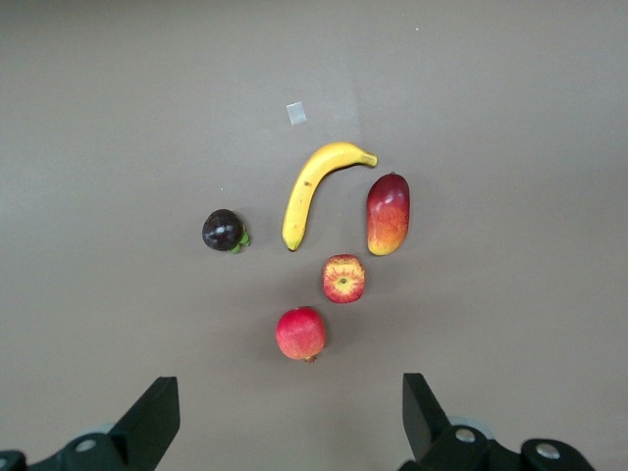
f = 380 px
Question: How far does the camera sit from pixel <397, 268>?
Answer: 60.9 centimetres

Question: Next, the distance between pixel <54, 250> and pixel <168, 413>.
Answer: 60.1 centimetres

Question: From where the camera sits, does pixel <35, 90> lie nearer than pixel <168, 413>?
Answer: no

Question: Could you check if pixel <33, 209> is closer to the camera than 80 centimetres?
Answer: yes

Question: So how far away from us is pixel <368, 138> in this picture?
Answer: 58.1 centimetres

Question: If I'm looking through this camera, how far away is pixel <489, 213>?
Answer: 59.3 centimetres

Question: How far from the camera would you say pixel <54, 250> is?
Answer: 61.2 centimetres

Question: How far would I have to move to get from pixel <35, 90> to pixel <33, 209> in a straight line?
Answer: 18.3 centimetres

